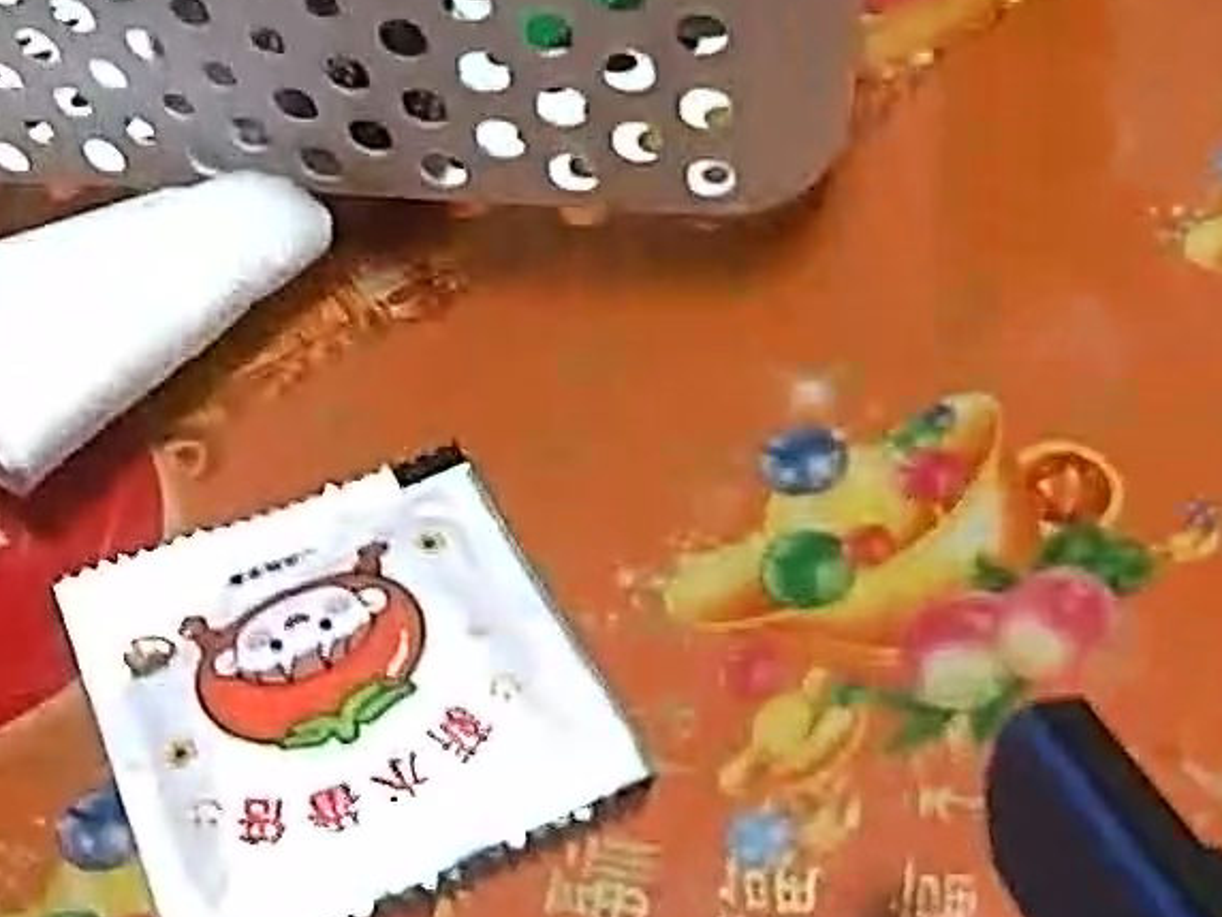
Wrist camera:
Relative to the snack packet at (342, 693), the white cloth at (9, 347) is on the left in the image.
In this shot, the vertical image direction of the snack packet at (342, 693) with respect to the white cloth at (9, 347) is down.
